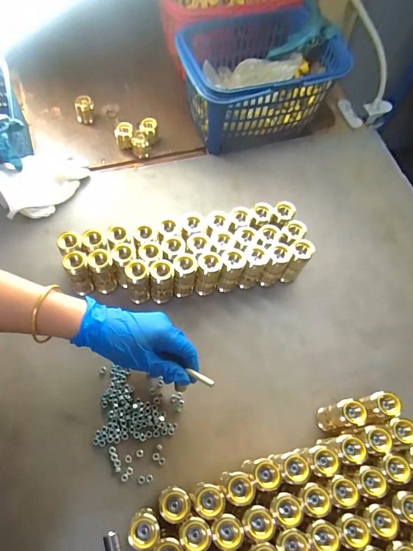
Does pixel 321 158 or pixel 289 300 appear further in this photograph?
pixel 321 158

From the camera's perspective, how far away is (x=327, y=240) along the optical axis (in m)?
0.55

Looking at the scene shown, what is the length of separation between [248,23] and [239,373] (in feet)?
1.92

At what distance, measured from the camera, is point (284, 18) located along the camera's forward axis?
0.66 m

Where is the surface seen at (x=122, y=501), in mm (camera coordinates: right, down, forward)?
(-95, 258, 297)

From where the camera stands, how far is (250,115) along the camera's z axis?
1.903ft

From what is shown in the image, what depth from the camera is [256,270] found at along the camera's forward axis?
455 millimetres

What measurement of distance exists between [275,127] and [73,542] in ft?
2.19

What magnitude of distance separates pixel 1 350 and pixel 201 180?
0.42m

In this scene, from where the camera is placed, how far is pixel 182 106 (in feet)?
2.46

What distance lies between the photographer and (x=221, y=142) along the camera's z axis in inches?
24.05

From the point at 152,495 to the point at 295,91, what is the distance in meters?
0.61

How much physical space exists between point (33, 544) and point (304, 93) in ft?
2.33

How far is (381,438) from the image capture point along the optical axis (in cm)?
32.9

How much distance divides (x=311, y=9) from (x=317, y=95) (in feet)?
0.49

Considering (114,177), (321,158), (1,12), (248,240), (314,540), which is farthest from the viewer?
(1,12)

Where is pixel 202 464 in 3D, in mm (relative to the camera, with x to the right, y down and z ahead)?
(-5, 230, 335)

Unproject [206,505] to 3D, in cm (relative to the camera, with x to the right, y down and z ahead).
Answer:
(0.0, 23.3, 27.0)

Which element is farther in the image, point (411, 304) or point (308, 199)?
point (308, 199)

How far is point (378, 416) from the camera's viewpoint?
354 mm

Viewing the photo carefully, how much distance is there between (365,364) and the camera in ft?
1.43

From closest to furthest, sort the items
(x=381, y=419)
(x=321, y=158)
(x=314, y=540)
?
(x=314, y=540)
(x=381, y=419)
(x=321, y=158)

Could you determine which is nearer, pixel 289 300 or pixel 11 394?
pixel 11 394
